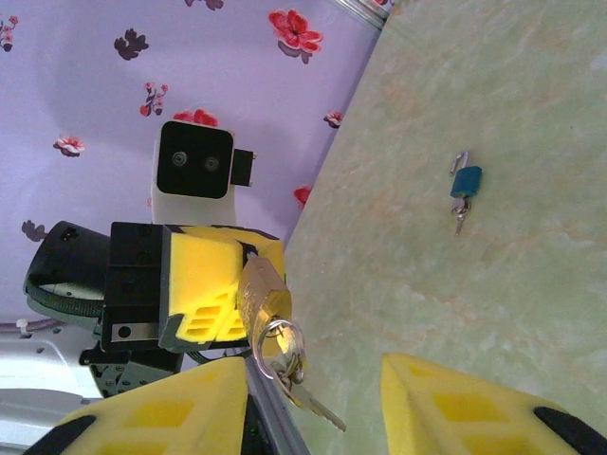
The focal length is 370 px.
Q: Roughly how far is point (494,316) from point (273,417) in the actual scene?
A. 101 mm
B. 185 mm
C. 340 mm
A: C
Q: Which lies at a shorter distance from the camera: point (219,189) or point (240,224)?
A. point (240,224)
B. point (219,189)
A: B
Q: point (461,283) vs point (273,417), which is further away
A. point (461,283)
B. point (273,417)
A: B
Q: distance from camera to point (266,87)?
A. 1249 mm
B. 441 mm
C. 742 mm
A: C
Q: Which one is more in the foreground, point (494,316) or point (131,274)?
A. point (131,274)
B. point (494,316)
A: A
